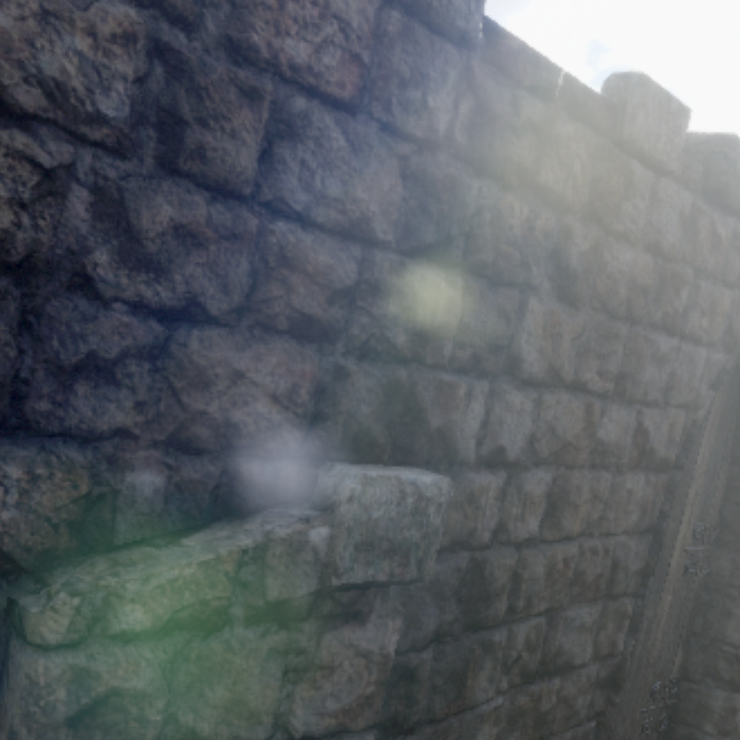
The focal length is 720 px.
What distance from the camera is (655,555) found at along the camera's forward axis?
4637mm

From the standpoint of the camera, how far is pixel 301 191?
2437 millimetres

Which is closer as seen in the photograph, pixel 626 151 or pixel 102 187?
pixel 102 187

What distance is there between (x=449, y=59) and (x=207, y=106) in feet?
3.38

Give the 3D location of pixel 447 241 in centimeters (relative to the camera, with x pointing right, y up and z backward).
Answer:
(31, 52, -288)

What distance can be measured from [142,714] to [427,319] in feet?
5.55

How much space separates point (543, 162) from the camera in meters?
3.21

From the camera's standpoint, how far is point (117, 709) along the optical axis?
6.70 ft

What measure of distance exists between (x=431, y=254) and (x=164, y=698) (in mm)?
1804

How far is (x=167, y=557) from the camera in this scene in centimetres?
207

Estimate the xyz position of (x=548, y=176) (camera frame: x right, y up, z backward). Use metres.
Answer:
(0.81, 0.88, -3.25)

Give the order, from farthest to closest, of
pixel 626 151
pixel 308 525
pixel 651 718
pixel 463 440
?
pixel 651 718 > pixel 626 151 > pixel 463 440 > pixel 308 525

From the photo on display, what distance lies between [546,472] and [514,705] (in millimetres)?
1326

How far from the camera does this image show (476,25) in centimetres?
272

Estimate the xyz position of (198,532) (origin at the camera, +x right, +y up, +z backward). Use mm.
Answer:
(-540, -511, -2262)

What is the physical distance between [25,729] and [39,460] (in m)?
0.71

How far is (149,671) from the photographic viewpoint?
2081 millimetres

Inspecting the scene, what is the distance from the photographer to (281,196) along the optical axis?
7.86 feet

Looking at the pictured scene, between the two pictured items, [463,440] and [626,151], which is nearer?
[463,440]

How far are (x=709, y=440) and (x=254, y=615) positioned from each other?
455 cm

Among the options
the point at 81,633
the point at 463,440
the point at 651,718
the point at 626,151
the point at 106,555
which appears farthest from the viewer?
the point at 651,718

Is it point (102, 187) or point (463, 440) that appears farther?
point (463, 440)

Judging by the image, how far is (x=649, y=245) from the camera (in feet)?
12.8
